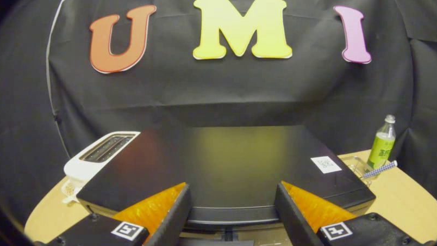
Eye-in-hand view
(1) Depth of the green bottle at (x=383, y=143) from the viewer?
Solution: That's 310 mm.
(2) From where the camera stands, is the white slot toaster at (x=98, y=160) or point (x=157, y=0) closer?
Solution: The closer one is the white slot toaster at (x=98, y=160).
(3) How much distance lies between point (x=299, y=72) and the toaster oven at (x=231, y=172), point to point?
Solution: The distance is about 537 mm.
(4) Camera-to-toaster oven at (x=231, y=172) range?
Solution: Estimated at 201 mm.
(5) What's the distance to point (x=323, y=2) from the camera position?
Solution: Roughly 487 mm from the viewpoint.
